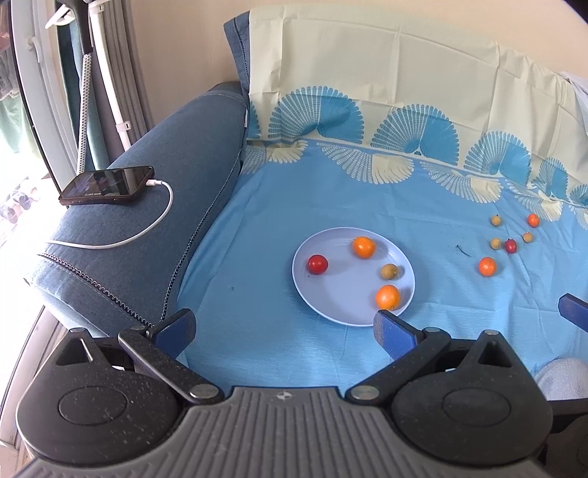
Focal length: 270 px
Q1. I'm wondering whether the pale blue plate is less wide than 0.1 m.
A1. no

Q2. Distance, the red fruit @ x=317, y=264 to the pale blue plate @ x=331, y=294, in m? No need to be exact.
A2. 0.05

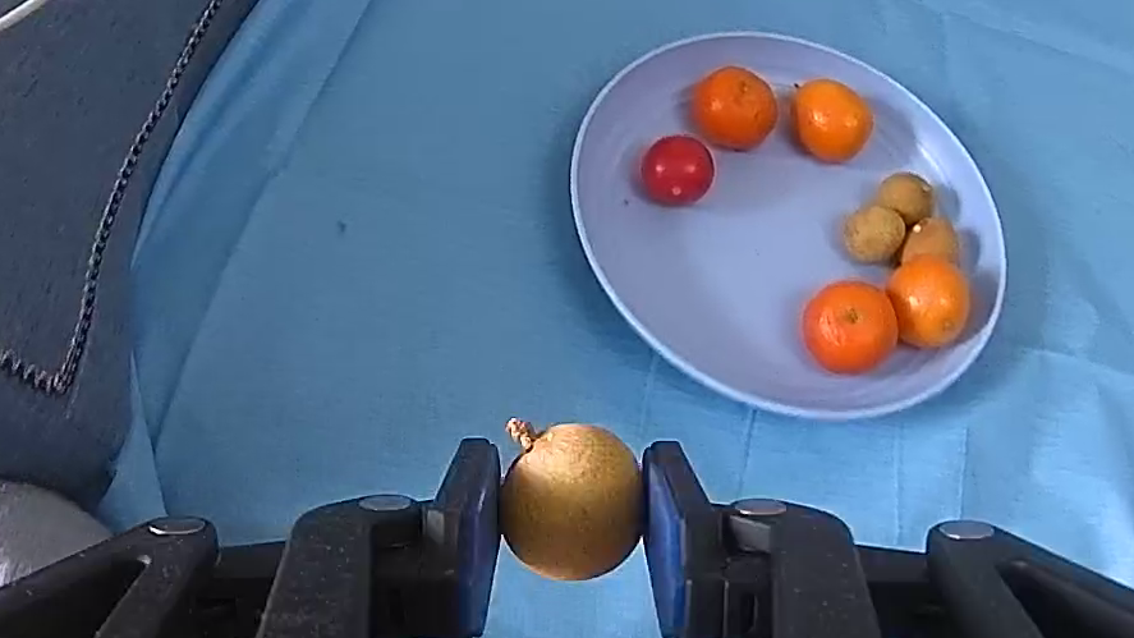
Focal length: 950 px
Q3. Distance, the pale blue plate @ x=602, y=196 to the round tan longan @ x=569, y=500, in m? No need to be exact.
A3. 0.27

